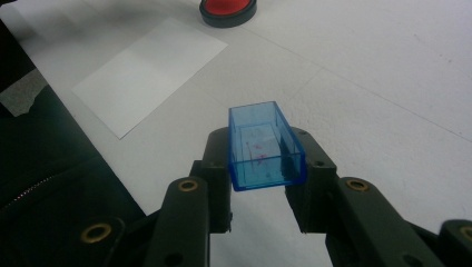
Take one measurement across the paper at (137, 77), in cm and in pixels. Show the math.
True span ≈ 14.5 cm
Edges: (96, 114), (193, 29)
Apparent span = √((193 - 96)² + (114 - 29)²) = 129 px
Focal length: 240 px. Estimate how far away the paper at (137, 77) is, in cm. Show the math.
Depth = focal length · true span / apparent span = 240 · 14.5 / 129 = 27.0 cm
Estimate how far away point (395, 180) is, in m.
0.167
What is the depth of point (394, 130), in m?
0.186
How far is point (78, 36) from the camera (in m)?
0.317
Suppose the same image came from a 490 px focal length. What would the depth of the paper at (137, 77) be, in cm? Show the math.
Depth = focal length · true span / apparent span = 490 · 14.5 / 129 = 55.1 cm
